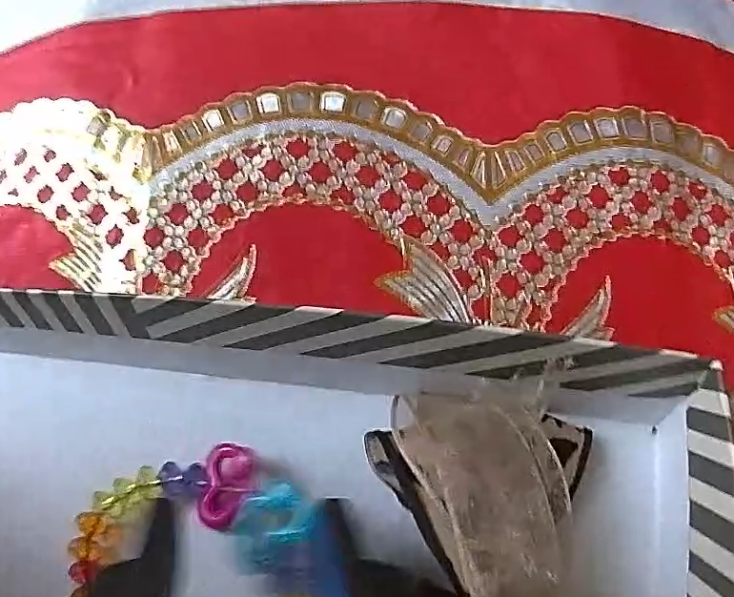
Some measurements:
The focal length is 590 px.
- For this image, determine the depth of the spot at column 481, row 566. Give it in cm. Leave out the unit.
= 10.2
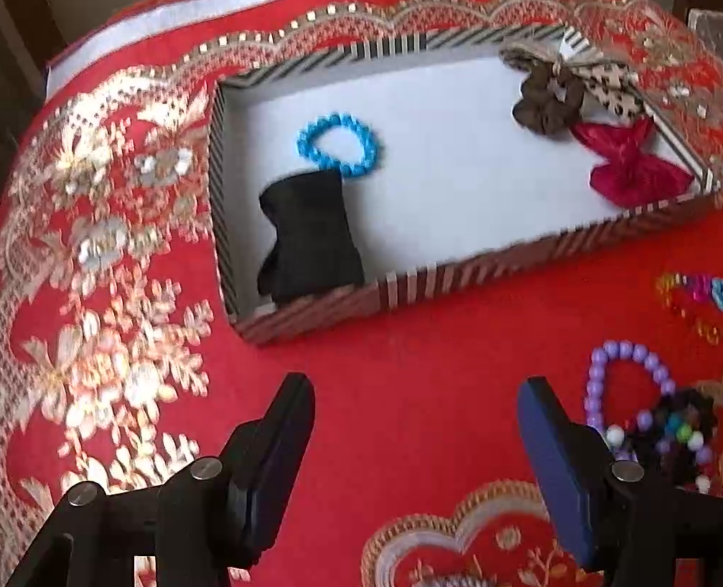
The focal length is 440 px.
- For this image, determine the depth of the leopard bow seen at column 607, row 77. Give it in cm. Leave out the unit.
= 27.3
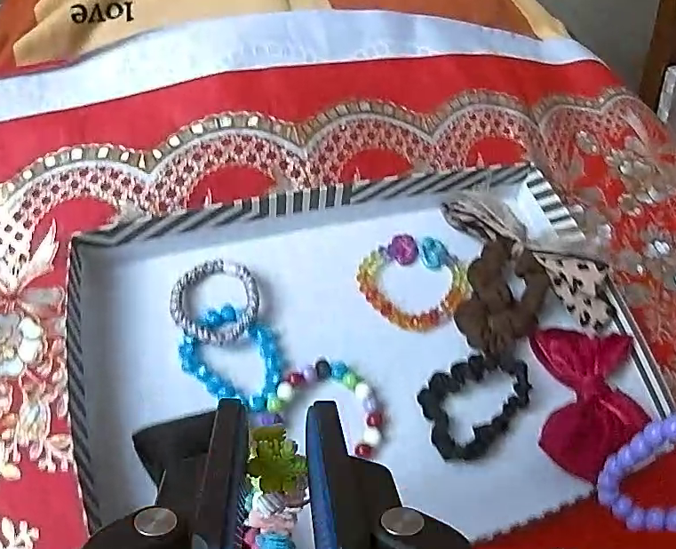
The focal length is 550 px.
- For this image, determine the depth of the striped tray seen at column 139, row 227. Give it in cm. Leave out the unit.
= 31.8
